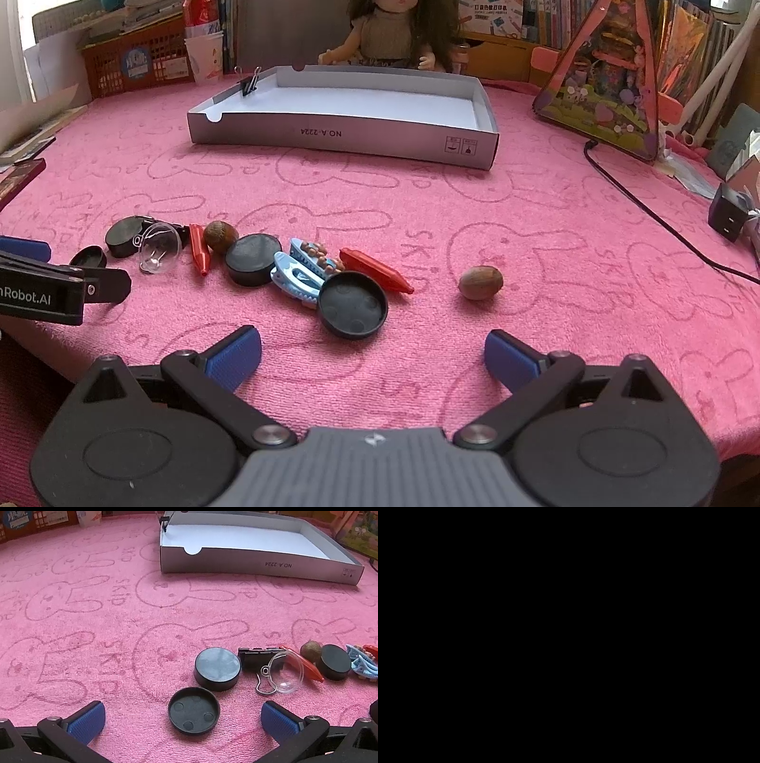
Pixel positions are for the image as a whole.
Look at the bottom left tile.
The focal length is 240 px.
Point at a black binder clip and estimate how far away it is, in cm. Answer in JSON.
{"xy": [256, 656], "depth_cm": 17.4}
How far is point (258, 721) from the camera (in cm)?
15.1
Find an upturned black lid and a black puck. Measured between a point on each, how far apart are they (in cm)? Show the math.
Upturned black lid: pixel (194, 711), depth: about 15.2 cm
Black puck: pixel (217, 669), depth: about 16.9 cm
Gap in the image plane: about 3.1 cm
Depth gap = 16.9 - 15.2 = 1.7 cm
Total distance = sqrt(gap in the image plane^2 + depth gap^2) = sqrt(3.1^2 + 1.7^2) = 3.5 cm
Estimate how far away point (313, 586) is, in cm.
28.2
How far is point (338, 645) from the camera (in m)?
0.205
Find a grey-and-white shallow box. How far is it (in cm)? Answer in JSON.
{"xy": [259, 567], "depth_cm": 28.2}
